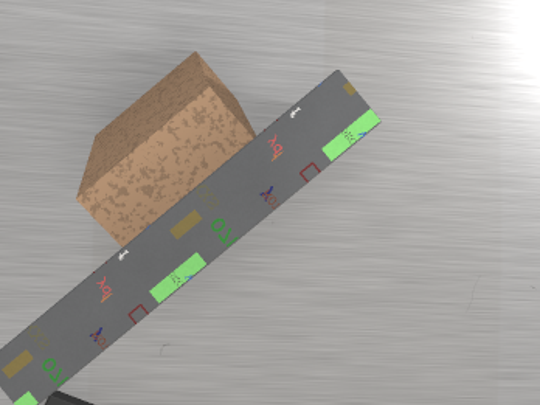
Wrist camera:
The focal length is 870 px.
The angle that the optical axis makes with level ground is 72 deg.
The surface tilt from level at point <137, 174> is 0 deg.
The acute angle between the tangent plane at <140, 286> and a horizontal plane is 18 deg.
